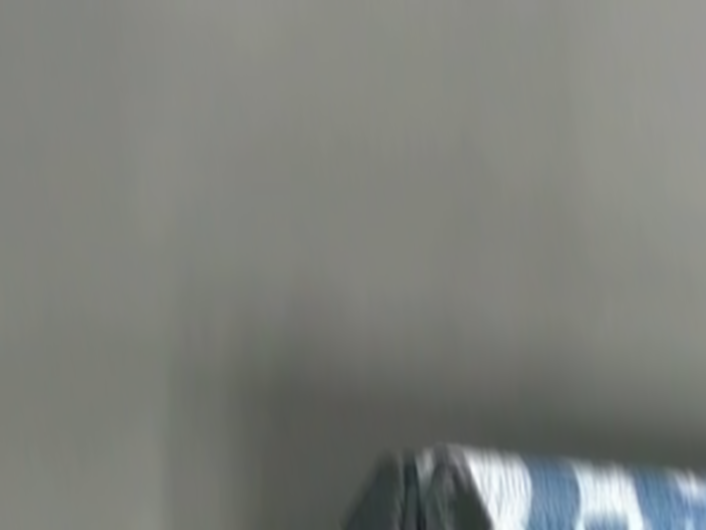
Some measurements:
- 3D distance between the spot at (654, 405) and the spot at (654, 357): 1.2 centimeters.
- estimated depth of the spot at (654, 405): 23.2 centimeters.
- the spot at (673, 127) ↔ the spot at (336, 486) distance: 12.5 centimeters.
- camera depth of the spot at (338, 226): 20.1 centimeters.
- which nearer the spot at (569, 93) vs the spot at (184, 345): The spot at (184, 345).
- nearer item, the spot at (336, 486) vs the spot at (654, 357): The spot at (336, 486).
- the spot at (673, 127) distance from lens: 23.7 centimeters.
